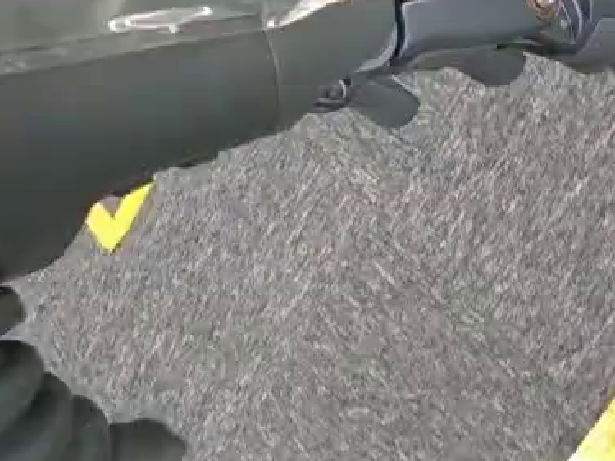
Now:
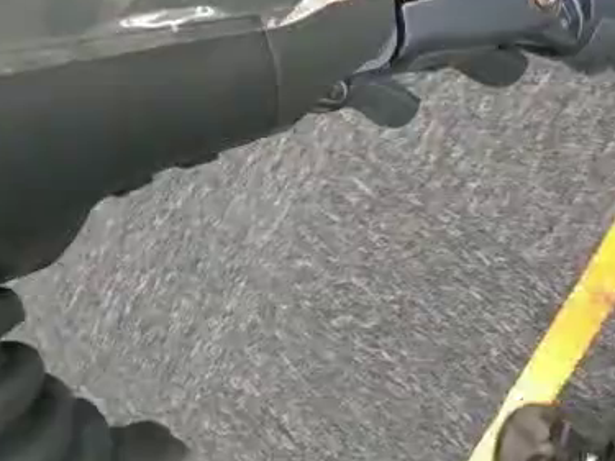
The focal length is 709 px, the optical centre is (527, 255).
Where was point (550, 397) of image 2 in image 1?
out of view
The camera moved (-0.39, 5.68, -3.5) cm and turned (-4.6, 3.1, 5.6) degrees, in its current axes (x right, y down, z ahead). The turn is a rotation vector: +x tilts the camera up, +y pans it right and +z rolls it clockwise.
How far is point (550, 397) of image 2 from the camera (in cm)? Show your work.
Same point in image 1: out of view, so can't triangulate
Estimated depth ≈ 73.1 cm
